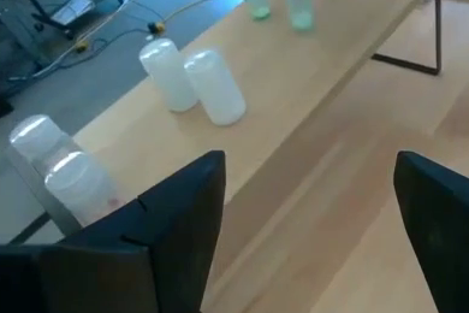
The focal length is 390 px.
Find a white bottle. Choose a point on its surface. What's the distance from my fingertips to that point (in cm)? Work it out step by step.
Where the fingertips would meet: pixel (310, 175), depth ≈ 11.0 cm
White bottle: pixel (211, 75), depth ≈ 30.1 cm
Forward = object depth - fingertip depth = 30.1 - 11.0 = 19.1 cm
Right of the fingertips ≈ -5.9 cm
Down from the fingertips ≈ -4.4 cm
Distance = √(forward² + right² + down²) = √(19.1² + (-5.9)² + (-4.4)²) = 20.5 cm
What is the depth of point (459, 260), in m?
0.074
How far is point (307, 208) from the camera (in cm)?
42.1
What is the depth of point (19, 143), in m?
0.292
